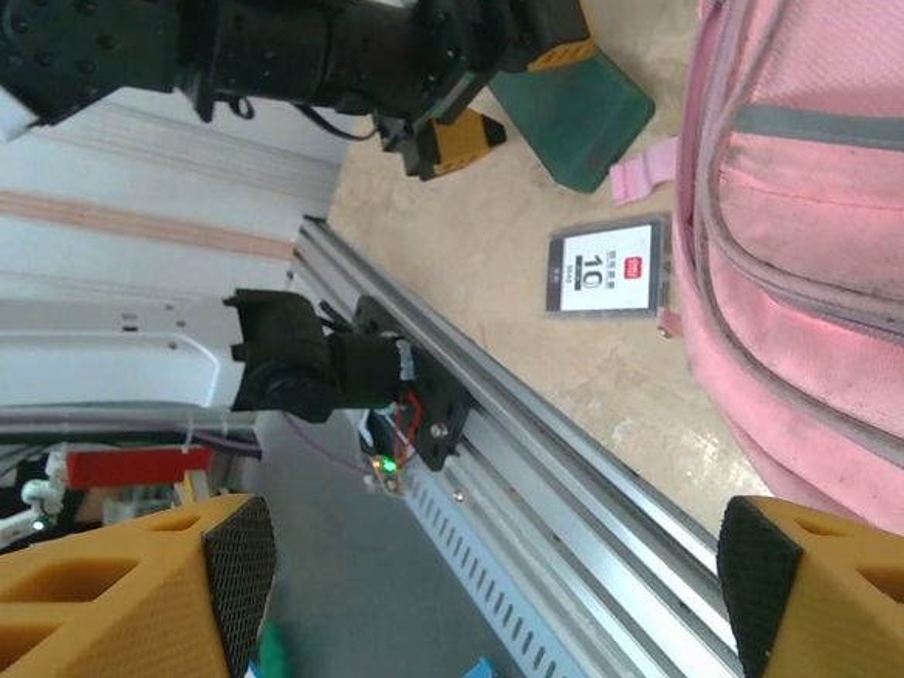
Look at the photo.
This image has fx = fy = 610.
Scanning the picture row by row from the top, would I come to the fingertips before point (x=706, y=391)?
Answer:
No.
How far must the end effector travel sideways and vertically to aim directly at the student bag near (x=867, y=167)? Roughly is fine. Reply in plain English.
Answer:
Along its own axes, the gripper should go toward the student bag near (x=867, y=167) by 4 inches to the right and 1 inch up.
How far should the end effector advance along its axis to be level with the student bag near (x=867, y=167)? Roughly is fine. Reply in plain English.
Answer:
The approach-axis offset between the TCP and the student bag near (x=867, y=167) is 4 inches.
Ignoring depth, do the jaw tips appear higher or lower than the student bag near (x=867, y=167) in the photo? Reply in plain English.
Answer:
The jaw tips are lower in the photo.
